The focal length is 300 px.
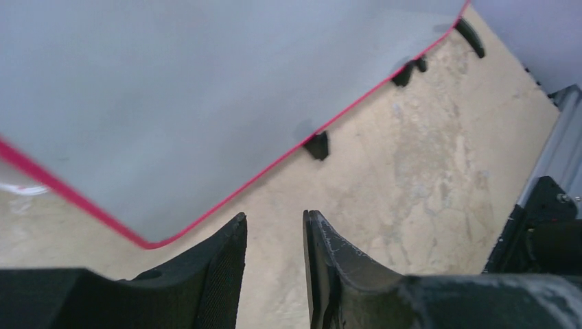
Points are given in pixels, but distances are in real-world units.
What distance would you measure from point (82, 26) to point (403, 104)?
1.084ft

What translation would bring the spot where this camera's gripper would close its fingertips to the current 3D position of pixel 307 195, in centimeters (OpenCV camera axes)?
(1.9, 0.4, 14.2)

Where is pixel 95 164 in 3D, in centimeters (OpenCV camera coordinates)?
(-9.1, -0.1, 13.3)

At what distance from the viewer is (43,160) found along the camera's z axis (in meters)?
0.12

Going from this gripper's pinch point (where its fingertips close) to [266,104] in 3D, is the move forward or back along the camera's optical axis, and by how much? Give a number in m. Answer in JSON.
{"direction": "forward", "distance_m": 0.047}

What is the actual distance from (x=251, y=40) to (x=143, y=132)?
70 millimetres

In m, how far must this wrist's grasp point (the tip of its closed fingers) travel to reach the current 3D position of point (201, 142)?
0.07

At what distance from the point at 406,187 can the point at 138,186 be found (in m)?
0.27

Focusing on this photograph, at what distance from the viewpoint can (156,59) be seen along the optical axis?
0.396 ft

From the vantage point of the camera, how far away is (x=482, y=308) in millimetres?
32

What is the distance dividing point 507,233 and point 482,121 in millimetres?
149

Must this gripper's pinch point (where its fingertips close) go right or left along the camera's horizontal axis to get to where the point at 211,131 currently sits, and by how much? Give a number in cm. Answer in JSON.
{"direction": "left", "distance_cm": 4.2}

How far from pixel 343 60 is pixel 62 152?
18.9 cm

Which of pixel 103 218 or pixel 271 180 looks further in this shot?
pixel 271 180

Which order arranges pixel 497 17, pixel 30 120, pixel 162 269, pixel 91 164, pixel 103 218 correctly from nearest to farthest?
pixel 162 269
pixel 30 120
pixel 91 164
pixel 103 218
pixel 497 17

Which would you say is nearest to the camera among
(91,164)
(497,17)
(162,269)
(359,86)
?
(162,269)

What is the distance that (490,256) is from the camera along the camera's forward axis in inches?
13.91

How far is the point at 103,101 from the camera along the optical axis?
4.59 inches

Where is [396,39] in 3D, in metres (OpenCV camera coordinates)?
(0.094, -0.120, 0.274)

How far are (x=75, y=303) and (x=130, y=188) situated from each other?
140mm

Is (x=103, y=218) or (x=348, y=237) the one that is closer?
(x=103, y=218)

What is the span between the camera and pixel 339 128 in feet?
1.05

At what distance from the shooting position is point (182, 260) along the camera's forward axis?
8.7 cm

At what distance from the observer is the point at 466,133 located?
0.38 meters

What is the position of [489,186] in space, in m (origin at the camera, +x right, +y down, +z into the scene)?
(0.250, 0.026, 0.377)

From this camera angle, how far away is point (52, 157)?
11.7cm

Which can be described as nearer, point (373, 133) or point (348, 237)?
point (348, 237)
